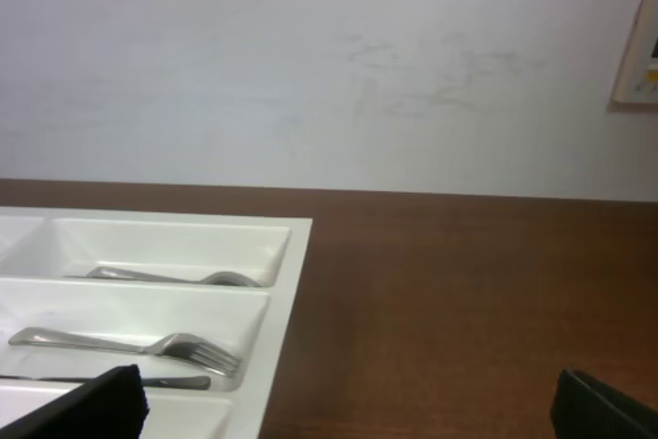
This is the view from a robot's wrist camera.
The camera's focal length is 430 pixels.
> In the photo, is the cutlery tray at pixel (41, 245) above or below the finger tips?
above
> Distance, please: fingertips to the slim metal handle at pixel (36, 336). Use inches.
13.7 inches
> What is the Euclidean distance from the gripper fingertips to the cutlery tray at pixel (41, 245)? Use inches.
16.7 inches
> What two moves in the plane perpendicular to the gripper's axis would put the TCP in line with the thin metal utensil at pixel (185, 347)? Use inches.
left 4.8 inches and down 5.7 inches
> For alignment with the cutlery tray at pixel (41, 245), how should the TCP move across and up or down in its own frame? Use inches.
left 11.5 inches and down 4.3 inches
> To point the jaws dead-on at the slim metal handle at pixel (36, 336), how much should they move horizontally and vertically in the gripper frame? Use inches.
left 9.7 inches and down 5.7 inches
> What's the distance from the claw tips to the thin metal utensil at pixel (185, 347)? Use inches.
10.5 inches
